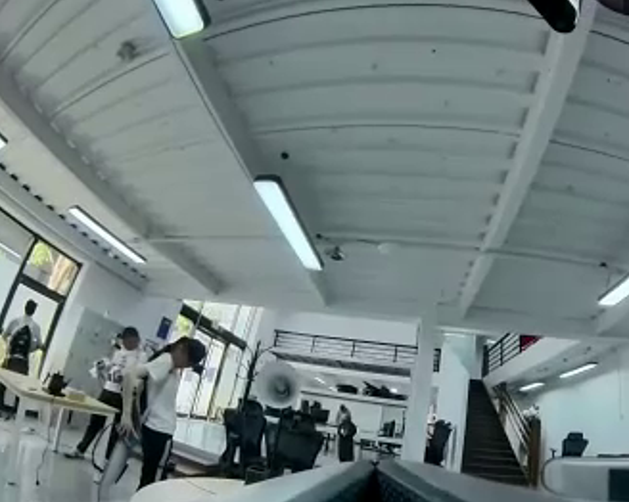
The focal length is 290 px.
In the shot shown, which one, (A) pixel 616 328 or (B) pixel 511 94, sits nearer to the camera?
(B) pixel 511 94

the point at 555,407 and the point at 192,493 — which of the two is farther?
the point at 555,407

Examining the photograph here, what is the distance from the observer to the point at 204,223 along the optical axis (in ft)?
9.698

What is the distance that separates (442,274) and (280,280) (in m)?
1.974

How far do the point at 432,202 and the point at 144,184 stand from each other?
2491mm

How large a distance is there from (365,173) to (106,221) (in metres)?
3.093

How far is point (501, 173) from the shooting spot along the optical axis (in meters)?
1.639

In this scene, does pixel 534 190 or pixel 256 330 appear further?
pixel 256 330

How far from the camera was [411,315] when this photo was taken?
328.2 cm

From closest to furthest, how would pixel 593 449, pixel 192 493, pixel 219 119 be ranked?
pixel 192 493
pixel 219 119
pixel 593 449

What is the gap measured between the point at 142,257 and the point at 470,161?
351.3cm

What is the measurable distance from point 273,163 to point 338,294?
207.1 centimetres

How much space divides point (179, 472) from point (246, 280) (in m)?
2.513

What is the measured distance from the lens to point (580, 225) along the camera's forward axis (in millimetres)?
1676

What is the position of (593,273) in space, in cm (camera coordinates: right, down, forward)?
(259.5, 8.3, 199.5)

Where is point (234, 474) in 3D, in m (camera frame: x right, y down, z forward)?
(-0.751, 1.851, 2.003)

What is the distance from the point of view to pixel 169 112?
6.165ft

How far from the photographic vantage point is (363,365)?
306.3 centimetres

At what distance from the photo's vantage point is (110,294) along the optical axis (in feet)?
13.436

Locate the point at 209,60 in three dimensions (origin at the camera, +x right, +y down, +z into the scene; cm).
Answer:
(-58.6, -105.6, 150.1)

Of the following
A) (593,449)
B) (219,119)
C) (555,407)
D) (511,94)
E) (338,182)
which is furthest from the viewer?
(555,407)

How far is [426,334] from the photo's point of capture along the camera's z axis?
3.062m

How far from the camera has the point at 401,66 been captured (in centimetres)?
133.6
